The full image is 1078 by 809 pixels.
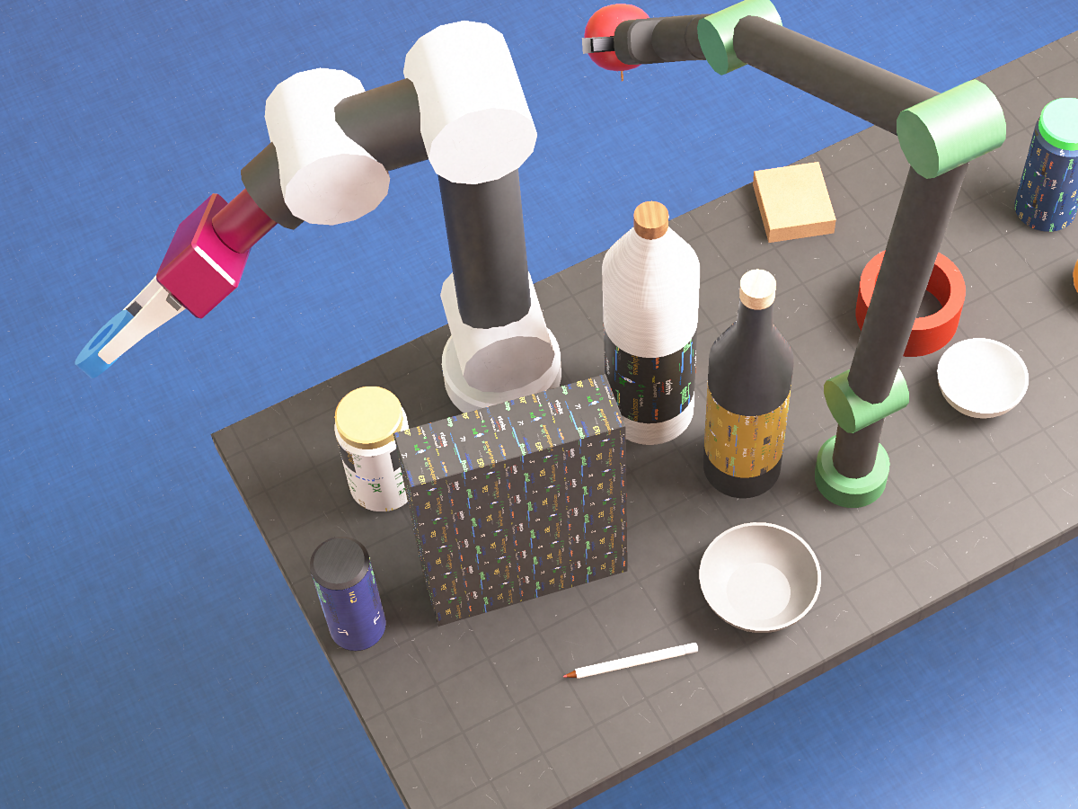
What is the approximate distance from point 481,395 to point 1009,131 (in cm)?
66.9

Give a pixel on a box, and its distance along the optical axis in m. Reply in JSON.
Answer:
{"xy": [793, 202], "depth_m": 1.982}

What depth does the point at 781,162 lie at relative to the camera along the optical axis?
3.10 metres

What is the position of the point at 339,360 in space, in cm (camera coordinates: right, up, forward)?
(-31.2, 6.9, 292.7)

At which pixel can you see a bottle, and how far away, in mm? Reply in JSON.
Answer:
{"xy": [651, 326], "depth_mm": 1686}

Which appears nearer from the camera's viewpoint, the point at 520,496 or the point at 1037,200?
the point at 520,496

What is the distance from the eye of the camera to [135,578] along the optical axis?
2.74m

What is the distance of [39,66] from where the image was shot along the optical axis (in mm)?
3288

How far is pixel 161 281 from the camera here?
160.5 centimetres

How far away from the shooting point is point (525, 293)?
1765mm

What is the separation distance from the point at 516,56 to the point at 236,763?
134.1 cm

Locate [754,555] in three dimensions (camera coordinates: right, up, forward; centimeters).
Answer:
(20.4, -14.3, 177.9)

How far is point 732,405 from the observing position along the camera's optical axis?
1.69 meters

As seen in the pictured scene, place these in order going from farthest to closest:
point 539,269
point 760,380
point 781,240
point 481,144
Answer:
1. point 539,269
2. point 781,240
3. point 760,380
4. point 481,144

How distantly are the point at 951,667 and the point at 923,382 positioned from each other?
839 millimetres

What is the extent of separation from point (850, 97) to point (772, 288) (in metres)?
0.21

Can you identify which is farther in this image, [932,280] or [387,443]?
[932,280]

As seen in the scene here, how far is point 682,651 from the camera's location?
172.9 centimetres

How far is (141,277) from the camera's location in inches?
119.32
